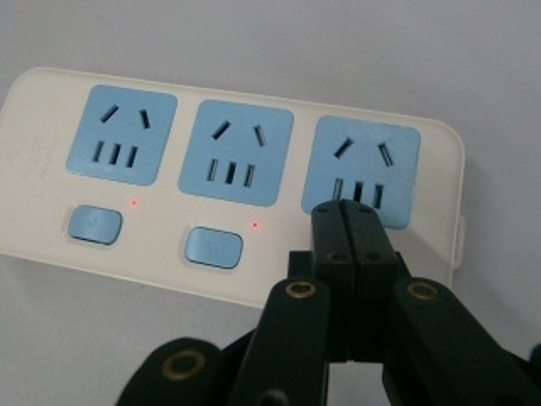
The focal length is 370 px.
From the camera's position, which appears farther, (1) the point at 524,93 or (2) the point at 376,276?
(1) the point at 524,93

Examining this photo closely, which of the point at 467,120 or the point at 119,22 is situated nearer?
the point at 467,120

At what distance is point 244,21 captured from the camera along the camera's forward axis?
169 mm

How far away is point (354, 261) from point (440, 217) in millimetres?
50

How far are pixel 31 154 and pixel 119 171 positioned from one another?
3.5 cm

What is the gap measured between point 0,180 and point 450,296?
0.148 metres

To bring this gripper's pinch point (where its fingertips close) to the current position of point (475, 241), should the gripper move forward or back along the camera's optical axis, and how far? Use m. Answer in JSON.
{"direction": "forward", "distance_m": 0.020}

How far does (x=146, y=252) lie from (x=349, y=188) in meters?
0.068

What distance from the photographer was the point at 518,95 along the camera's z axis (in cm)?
14.0

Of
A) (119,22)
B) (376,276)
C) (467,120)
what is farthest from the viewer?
(119,22)

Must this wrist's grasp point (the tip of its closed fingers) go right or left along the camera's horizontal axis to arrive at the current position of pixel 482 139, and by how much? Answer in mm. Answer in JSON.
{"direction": "right", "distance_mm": 66}

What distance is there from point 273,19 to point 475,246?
130 mm

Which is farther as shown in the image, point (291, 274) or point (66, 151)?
point (66, 151)

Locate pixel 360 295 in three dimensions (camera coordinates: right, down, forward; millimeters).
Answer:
(18, 18, 72)

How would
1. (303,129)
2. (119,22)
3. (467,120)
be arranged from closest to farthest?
(303,129) < (467,120) < (119,22)

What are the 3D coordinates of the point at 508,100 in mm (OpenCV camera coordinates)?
(96, -41, 140)

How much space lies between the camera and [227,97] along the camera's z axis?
129 mm

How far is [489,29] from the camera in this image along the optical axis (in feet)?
0.484

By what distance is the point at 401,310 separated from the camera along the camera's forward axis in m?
0.063

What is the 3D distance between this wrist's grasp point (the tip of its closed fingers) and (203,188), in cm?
4.3

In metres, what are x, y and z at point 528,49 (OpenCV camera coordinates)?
(0.107, -0.064, 0.143)

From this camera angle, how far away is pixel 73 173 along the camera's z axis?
0.433 feet

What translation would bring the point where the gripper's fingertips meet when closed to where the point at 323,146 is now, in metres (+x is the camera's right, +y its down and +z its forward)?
(-0.001, -0.025, 0.007)

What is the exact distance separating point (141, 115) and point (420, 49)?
11.6cm

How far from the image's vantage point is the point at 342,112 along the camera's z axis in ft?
0.395

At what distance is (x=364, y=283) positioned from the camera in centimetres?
7.1

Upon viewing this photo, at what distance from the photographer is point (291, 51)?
162 millimetres
